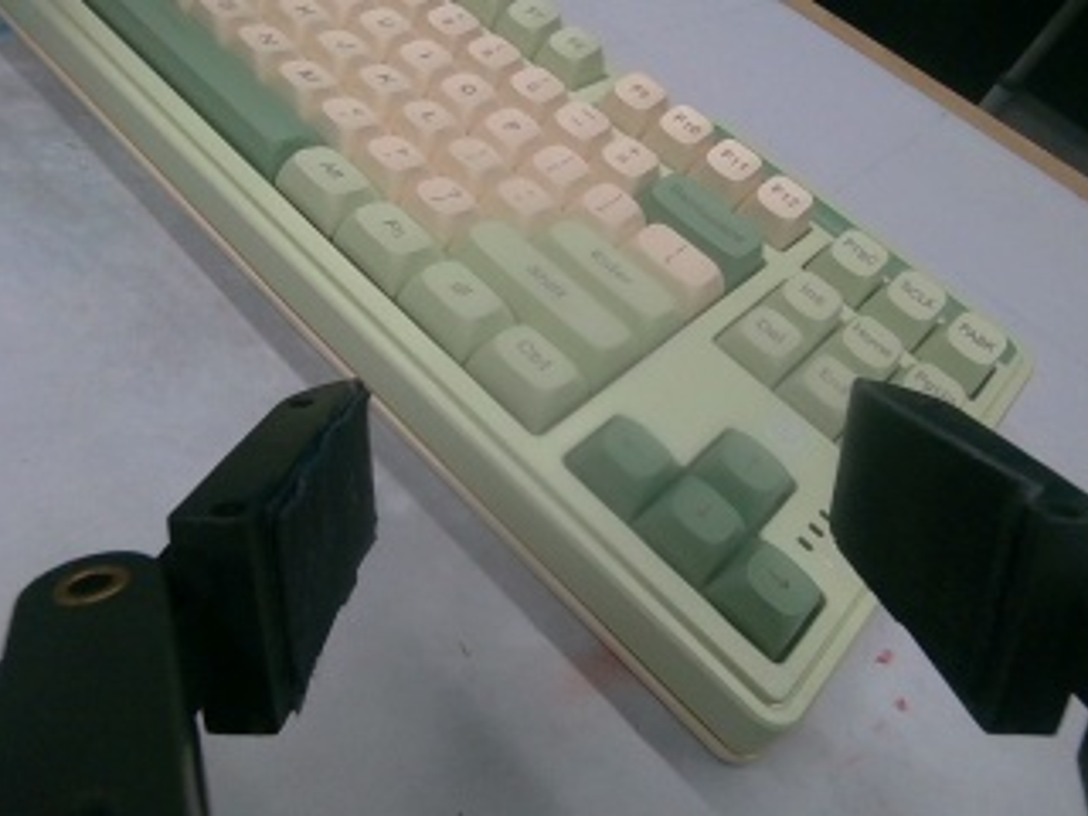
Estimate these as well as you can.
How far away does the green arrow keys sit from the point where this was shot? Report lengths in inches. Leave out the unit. 5.8
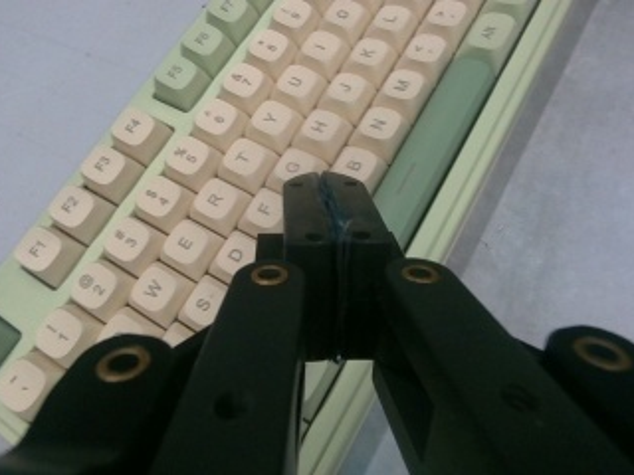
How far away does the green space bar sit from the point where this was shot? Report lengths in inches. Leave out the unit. 5.8
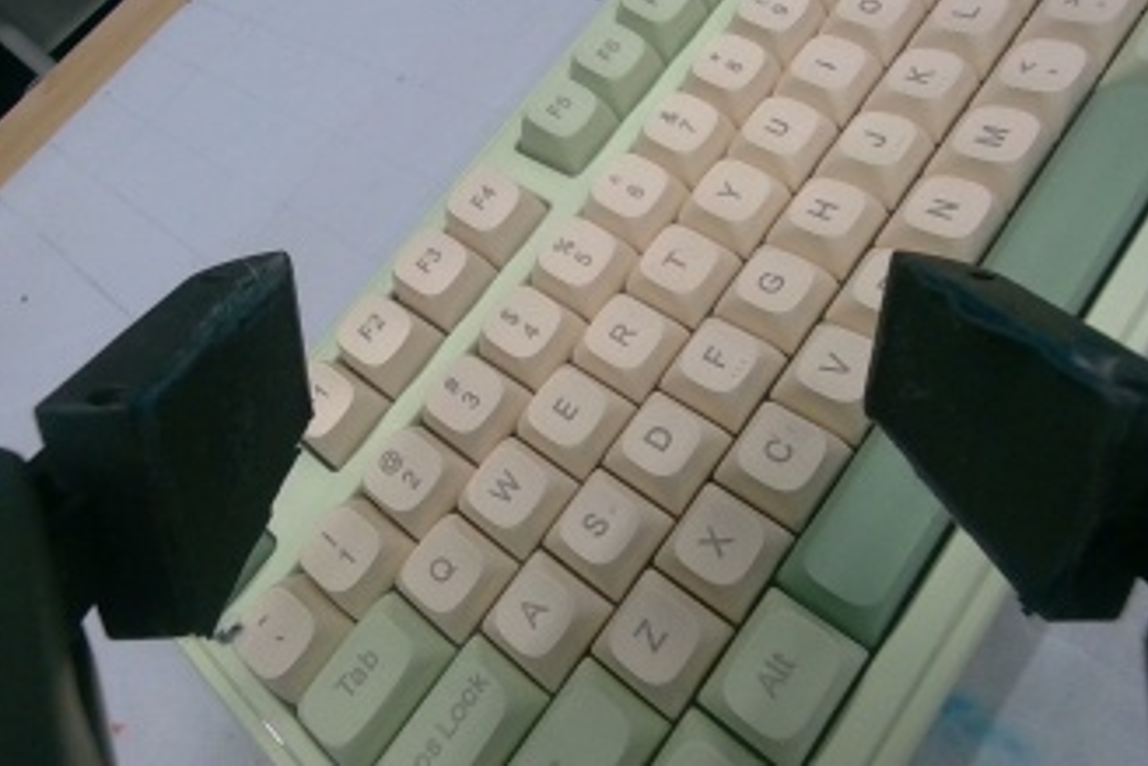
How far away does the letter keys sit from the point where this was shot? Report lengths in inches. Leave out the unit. 5.8
